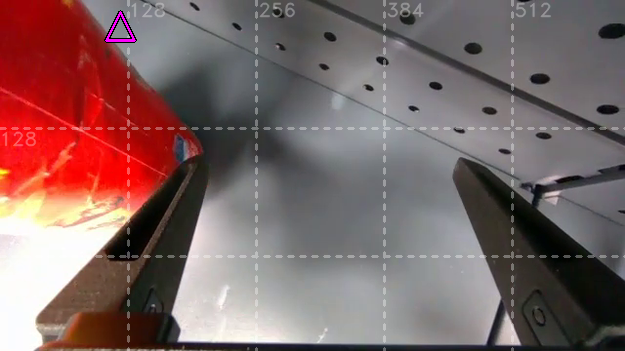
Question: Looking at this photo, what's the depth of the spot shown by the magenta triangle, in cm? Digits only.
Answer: 19.1

